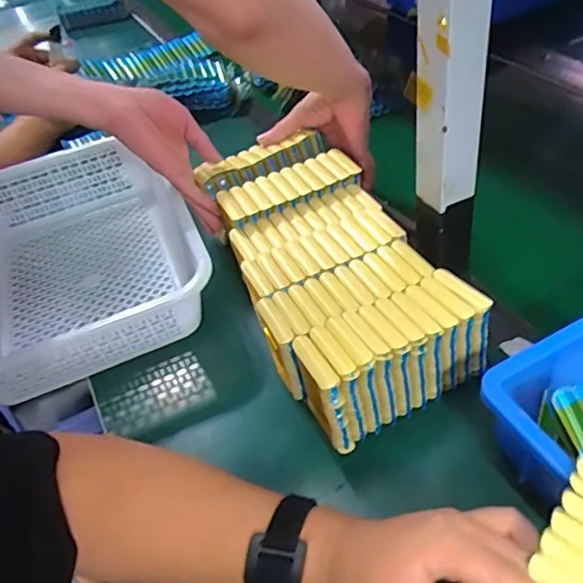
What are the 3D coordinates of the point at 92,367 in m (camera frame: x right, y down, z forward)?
(-0.191, 0.074, 0.572)

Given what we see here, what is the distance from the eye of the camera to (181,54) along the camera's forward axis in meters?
1.135

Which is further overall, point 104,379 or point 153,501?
point 104,379

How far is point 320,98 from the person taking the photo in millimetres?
650

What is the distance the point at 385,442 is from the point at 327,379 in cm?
12.7

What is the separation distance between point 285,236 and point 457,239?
0.573 feet

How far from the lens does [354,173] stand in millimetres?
633

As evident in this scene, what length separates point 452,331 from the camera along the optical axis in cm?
44.6

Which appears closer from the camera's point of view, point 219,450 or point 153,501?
point 153,501

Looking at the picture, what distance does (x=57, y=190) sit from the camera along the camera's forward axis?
770 mm

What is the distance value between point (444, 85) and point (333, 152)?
227mm

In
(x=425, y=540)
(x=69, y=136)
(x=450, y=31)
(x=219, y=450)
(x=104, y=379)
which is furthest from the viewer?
(x=69, y=136)

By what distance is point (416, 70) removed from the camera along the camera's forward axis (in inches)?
18.47

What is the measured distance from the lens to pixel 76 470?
41.2 cm

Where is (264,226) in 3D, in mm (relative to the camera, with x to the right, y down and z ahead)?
(-28, -70, 609)

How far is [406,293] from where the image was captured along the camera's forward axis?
49.1 centimetres

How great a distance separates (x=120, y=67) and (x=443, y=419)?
89.4 cm

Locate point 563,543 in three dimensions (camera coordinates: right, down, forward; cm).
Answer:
(15.3, 14.1, 30.9)

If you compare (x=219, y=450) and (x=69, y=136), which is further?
(x=69, y=136)

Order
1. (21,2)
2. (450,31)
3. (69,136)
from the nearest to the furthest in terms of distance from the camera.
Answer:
(450,31), (69,136), (21,2)

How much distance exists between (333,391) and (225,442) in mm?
150

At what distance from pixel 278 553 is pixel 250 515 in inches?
1.27

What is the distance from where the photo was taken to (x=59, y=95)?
550 millimetres
